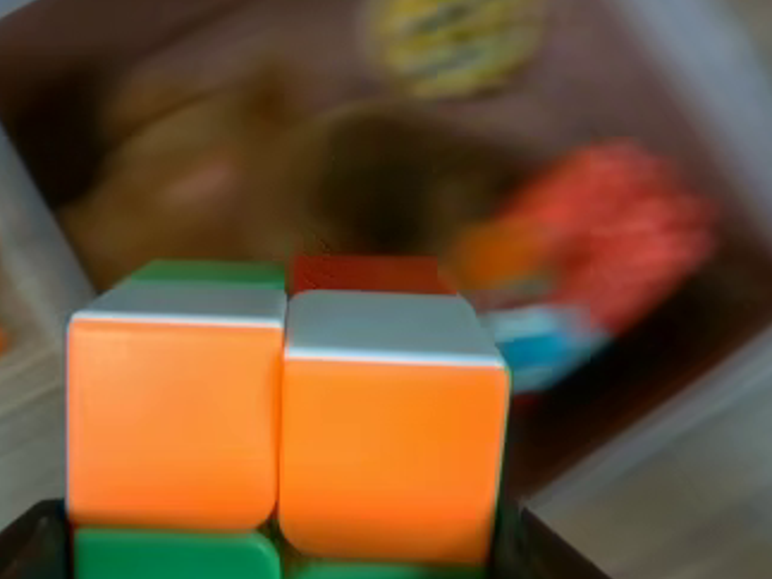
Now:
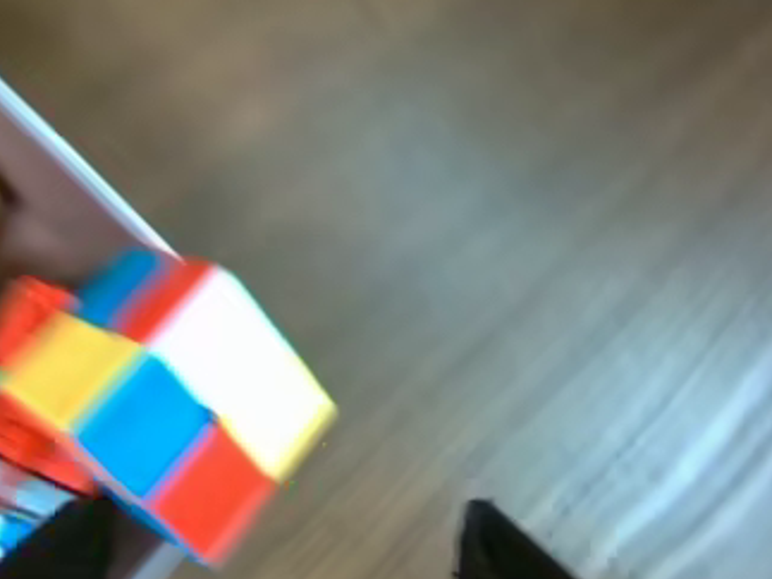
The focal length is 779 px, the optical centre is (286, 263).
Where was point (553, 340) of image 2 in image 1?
out of view
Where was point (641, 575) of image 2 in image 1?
out of view
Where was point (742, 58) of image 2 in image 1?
out of view
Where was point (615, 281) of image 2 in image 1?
out of view
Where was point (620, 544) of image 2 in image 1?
out of view
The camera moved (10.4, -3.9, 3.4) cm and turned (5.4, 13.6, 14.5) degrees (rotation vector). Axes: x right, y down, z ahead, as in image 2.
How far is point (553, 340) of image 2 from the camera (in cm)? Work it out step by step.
Same point in image 1: out of view, so can't triangulate
Depth ~ 33.9 cm
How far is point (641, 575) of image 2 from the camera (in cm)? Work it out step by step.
Same point in image 1: out of view, so can't triangulate
Depth ~ 32.5 cm
